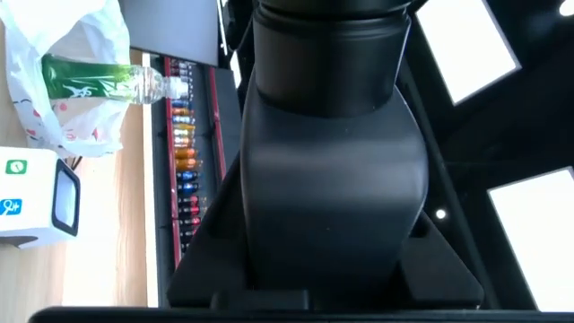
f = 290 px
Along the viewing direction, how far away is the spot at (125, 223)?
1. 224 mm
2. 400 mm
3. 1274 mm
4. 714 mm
4
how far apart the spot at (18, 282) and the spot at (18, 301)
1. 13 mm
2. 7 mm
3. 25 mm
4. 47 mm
3
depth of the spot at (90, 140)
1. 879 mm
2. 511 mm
2
